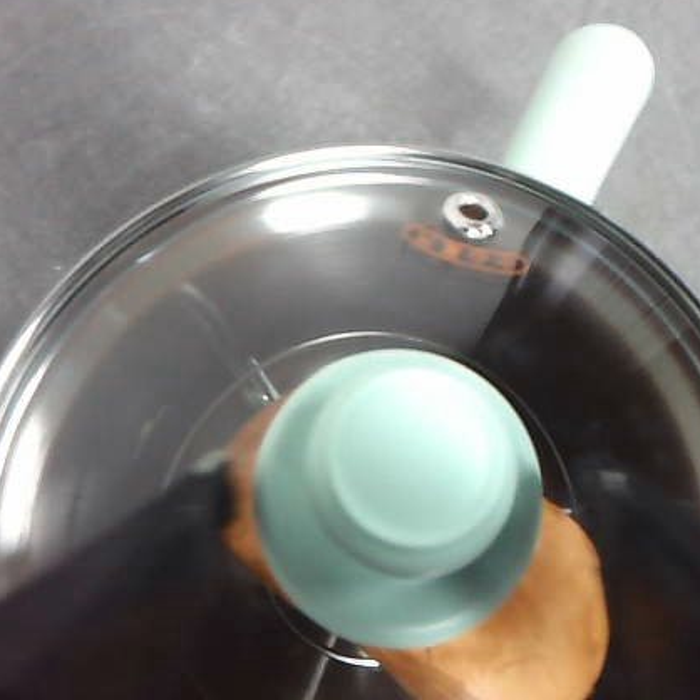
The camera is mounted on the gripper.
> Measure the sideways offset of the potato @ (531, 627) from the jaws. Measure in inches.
0.8 inches to the right
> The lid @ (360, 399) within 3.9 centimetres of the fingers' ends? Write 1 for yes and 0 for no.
1
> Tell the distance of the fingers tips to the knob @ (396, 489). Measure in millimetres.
17 millimetres
